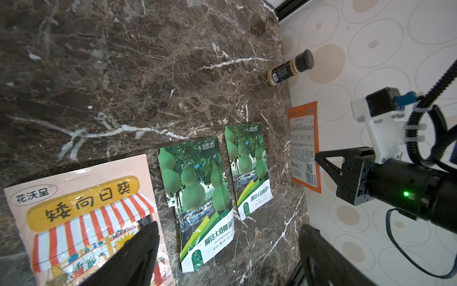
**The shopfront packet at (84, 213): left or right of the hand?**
Left, as far as I can tell.

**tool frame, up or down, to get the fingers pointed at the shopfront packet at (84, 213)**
Move down.

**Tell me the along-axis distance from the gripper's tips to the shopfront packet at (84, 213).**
5.1 centimeters or so.

